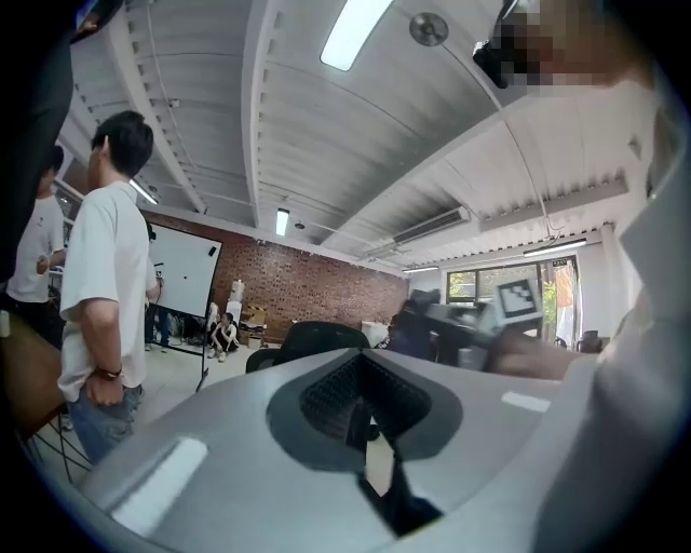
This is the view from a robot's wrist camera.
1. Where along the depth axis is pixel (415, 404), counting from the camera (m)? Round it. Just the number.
0.06
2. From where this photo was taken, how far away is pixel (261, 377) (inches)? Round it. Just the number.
3
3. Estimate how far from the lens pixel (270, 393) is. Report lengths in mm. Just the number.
57
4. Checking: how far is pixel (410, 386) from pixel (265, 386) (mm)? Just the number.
68
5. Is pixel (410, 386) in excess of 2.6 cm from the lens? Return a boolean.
true
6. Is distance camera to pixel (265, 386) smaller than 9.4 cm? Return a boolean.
true
